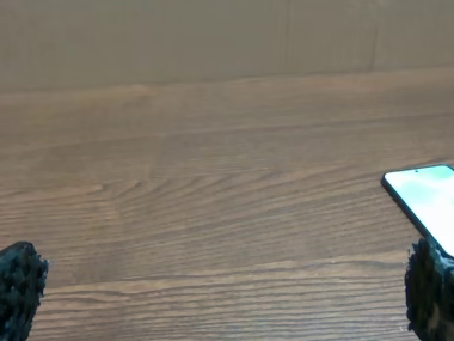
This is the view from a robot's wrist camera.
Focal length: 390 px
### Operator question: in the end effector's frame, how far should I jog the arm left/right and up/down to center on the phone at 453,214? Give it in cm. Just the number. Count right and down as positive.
(19.3, 14.3)

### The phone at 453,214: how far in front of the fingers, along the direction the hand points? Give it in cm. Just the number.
19.6

